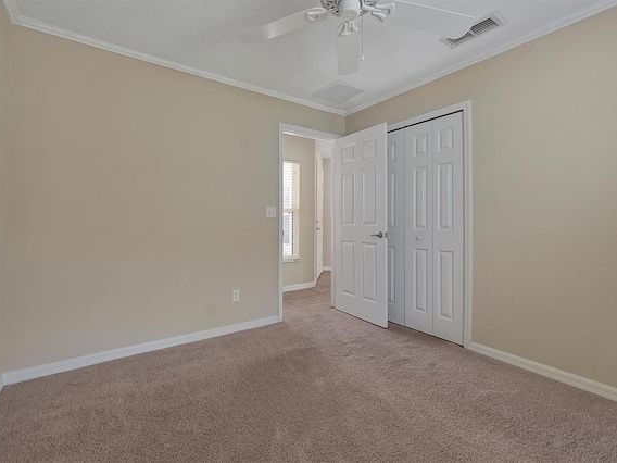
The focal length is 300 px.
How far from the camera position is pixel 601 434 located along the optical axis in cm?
159

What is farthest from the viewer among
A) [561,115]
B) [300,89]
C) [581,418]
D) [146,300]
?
[300,89]

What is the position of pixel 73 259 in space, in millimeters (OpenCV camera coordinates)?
(-1768, 208, 2218)

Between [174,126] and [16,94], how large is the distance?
3.36 ft

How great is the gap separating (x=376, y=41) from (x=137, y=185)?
223 cm

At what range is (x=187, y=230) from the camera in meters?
2.73

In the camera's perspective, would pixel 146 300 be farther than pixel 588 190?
Yes

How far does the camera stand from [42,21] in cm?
205

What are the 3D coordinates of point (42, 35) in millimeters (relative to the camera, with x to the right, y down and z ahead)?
(-1896, -1398, 2103)

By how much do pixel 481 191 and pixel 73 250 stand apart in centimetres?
327

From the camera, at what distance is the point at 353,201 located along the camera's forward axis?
3.50 meters

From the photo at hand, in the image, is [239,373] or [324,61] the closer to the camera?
[239,373]

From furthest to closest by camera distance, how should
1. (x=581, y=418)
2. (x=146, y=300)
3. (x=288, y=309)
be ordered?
(x=288, y=309), (x=146, y=300), (x=581, y=418)

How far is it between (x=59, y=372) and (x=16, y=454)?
0.89 metres

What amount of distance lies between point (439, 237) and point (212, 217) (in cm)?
216

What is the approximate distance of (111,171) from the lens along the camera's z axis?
2363 mm

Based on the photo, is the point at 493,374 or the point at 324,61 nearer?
the point at 493,374

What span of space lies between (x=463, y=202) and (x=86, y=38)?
10.8 feet

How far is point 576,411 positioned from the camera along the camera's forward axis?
5.84ft

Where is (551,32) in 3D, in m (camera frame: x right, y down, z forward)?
(1.71, -1.40, 2.15)

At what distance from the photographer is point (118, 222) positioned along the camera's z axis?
2399 millimetres

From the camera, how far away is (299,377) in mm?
2120

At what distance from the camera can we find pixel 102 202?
2330mm
